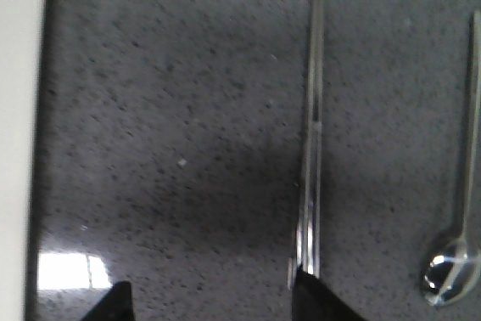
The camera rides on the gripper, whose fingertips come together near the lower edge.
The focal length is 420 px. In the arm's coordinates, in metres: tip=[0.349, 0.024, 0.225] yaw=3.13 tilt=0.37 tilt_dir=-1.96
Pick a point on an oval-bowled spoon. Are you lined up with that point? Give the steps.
Oval-bowled spoon: pixel (455, 247)
Where the gripper would land: (185, 249)
Error right in the image ≈ 0.166 m
Error up in the image ≈ -0.006 m
Image right, in the arm's axes = (cos(yaw), sin(yaw)) = (cos(3.13), sin(3.13)) = (-1.000, 0.012)
Image up, in the arm's axes = (-sin(yaw), cos(yaw)) = (-0.012, -1.000)
Move = error right * image right + error up * image up = 0.166 * (-1.000, 0.012) + (-0.006) * (-0.012, -1.000) = (-0.166, 0.008) m
New position = tip + move = (0.349, 0.024) + (-0.166, 0.008) = (0.183, 0.032) m
Distance to move = sqrt((-0.166)^2 + 0.008^2) = 0.166 m
Lined up (within 0.02 m)? 0.166 >= 0.02, so no
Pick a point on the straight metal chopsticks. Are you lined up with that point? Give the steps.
Straight metal chopsticks: pixel (311, 144)
Where the gripper would land: (185, 249)
Error right in the image ≈ 0.073 m
Error up in the image ≈ 0.057 m
Image right, in the arm's axes = (cos(yaw), sin(yaw)) = (cos(3.13), sin(3.13)) = (-1.000, 0.012)
Image up, in the arm's axes = (-sin(yaw), cos(yaw)) = (-0.012, -1.000)
Move = error right * image right + error up * image up = 0.073 * (-1.000, 0.012) + 0.057 * (-0.012, -1.000) = (-0.074, -0.056) m
New position = tip + move = (0.349, 0.024) + (-0.074, -0.056) = (0.275, -0.032) m
Distance to move = sqrt((-0.074)^2 + (-0.056)^2) = 0.093 m
Lined up (within 0.02 m)? 0.093 >= 0.02, so no
